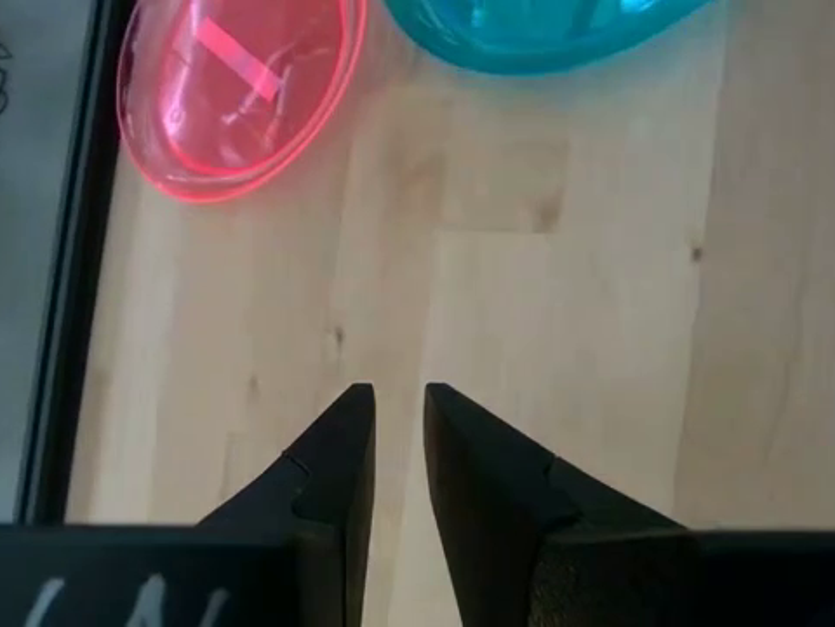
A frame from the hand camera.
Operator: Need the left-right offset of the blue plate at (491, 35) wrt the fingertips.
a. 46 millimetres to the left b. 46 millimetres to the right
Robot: b. 46 millimetres to the right
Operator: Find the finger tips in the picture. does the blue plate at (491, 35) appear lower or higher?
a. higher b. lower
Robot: a. higher
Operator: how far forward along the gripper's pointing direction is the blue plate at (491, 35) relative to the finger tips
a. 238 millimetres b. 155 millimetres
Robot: b. 155 millimetres
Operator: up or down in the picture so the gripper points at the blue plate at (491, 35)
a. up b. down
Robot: a. up
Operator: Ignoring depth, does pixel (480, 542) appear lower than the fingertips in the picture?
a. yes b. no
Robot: a. yes
